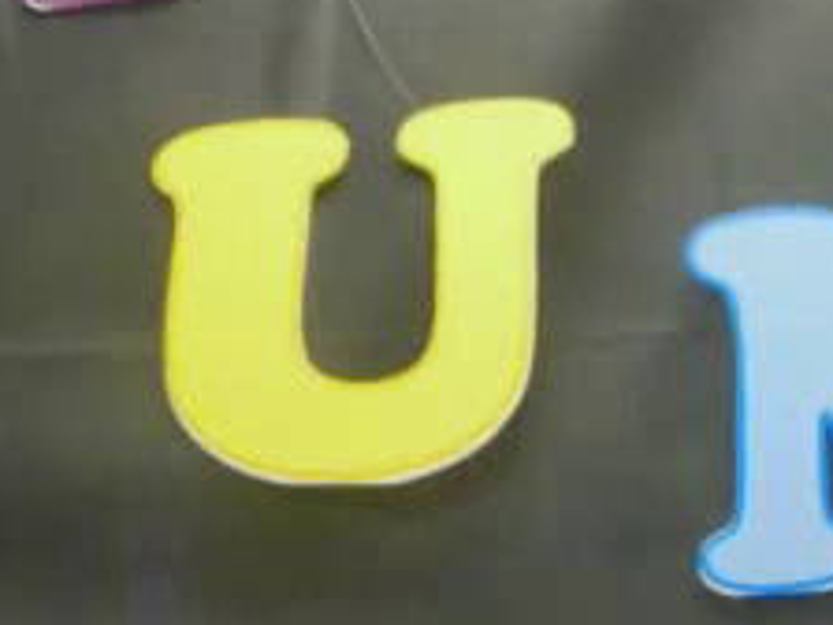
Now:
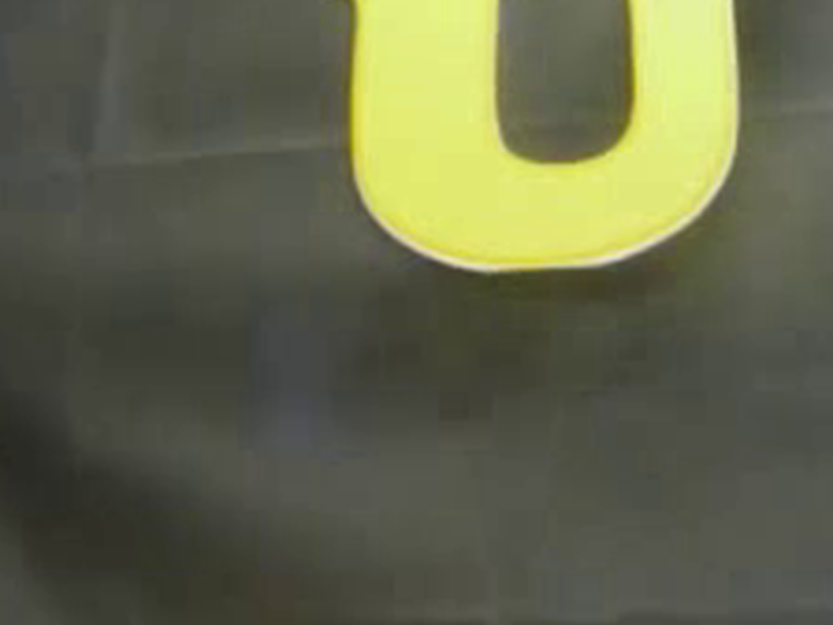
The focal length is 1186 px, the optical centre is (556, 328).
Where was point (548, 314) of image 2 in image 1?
[348, 523]
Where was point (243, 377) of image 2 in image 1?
[52, 568]
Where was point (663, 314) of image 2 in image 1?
[459, 530]
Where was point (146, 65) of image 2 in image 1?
out of view
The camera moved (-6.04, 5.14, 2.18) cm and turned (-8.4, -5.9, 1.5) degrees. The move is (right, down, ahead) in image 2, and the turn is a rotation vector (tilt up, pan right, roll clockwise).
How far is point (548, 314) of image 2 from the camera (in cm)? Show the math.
In image 1: (348, 523)
Lens distortion: too large to triangulate
Depth ≈ 89.1 cm
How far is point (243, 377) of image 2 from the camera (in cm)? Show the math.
In image 1: (52, 568)
Lens distortion: too large to triangulate
Depth ≈ 93.5 cm
